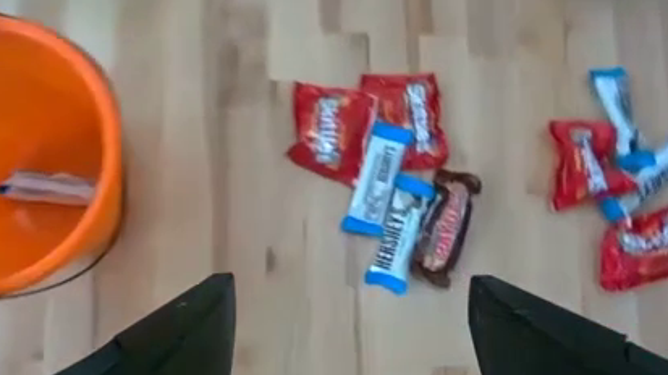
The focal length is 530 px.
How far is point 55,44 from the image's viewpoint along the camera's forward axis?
1.001 ft

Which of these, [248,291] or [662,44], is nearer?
[248,291]

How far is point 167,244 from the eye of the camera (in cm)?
42.3

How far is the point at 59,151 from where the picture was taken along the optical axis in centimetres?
41.3

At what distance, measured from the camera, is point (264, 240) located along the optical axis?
1.411 ft

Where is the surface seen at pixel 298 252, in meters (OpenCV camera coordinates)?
(-0.030, 0.054, 0.431)

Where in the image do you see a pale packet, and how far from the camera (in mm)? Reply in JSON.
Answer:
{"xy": [44, 188], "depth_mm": 394}

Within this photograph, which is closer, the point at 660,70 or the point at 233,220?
the point at 233,220

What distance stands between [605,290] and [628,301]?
2.1 centimetres

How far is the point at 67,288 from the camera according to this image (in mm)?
410

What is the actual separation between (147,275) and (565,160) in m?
0.36

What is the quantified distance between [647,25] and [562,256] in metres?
0.23

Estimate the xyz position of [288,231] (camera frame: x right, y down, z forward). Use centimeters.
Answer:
(-3.8, 3.7, 43.3)

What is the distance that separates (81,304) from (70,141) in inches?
5.19

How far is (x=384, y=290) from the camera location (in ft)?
1.42

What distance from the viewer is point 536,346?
0.269 feet

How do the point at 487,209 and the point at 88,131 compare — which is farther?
the point at 487,209

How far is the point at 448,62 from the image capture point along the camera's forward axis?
0.47 meters
